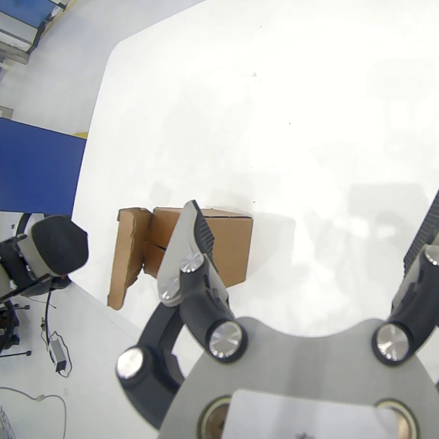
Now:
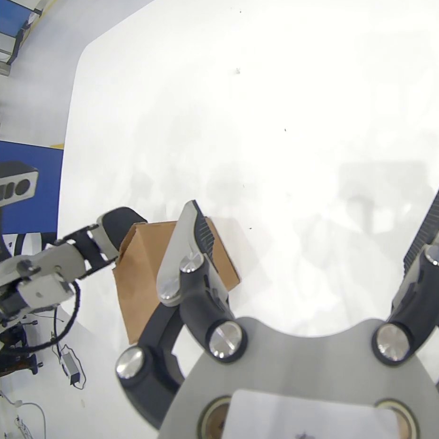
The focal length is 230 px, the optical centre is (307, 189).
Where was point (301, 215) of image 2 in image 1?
[304, 214]
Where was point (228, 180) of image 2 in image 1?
[242, 180]
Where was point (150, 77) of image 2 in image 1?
[177, 83]
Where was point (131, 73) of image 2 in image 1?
[160, 78]
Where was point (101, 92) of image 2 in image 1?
[129, 91]
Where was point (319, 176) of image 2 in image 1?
[322, 181]
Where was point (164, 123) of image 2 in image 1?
[188, 124]
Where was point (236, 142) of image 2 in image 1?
[252, 147]
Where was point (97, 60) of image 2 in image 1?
[127, 62]
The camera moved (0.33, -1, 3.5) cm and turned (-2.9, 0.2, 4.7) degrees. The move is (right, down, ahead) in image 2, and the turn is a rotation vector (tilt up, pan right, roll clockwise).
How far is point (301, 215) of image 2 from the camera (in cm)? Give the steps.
Match in image 1: (304, 214)
Lens distortion: small
Without the rotation = (304, 214) rotated by (2.9, -0.2, -4.7) degrees = (305, 202)
Shift in y = 202 - 215 = -13 px
Pixels from centre = 202 - 189 = 13 px
Depth = (focal length × move down - pixels from centre × move ahead) / shift = (230 × (-1) - 13 × 3.5) / (-13) = (-230 - 45.5) / (-13) = -275.5 / (-13) = 21.2 cm
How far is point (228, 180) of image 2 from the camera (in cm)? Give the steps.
Match in image 1: (242, 180)
Lens distortion: small
Without the rotation = (242, 180) rotated by (2.9, -0.2, -4.7) degrees = (240, 174)
Shift in x = 240 - 228 = 12 px
Pixels from centre = 240 - 307 = -67 px
Depth = (focal length × move right - pixels from centre × move ahead) / shift = (230 × 0.33 - (-67) × 3.5) / 12 = (75.9 - (-234.5)) / 12 = 310.4 / 12 = 25.9 cm
